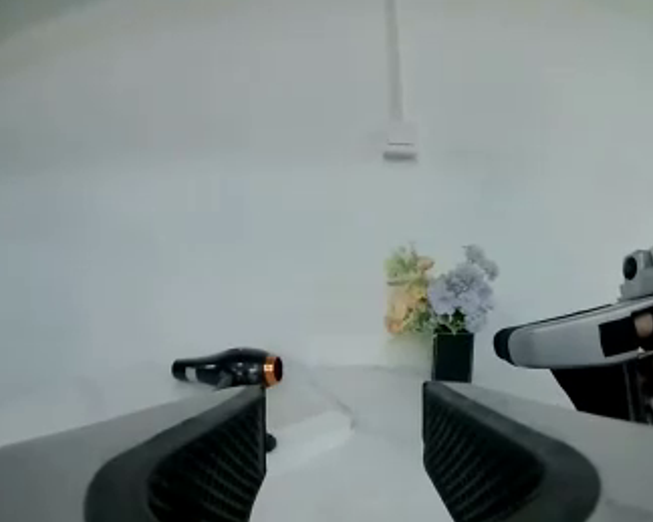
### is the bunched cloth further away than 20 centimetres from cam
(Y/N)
I can't spot any bunched cloth.

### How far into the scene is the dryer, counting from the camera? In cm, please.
58.1 centimetres

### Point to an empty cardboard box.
I don't see the empty cardboard box anywhere in the frame.

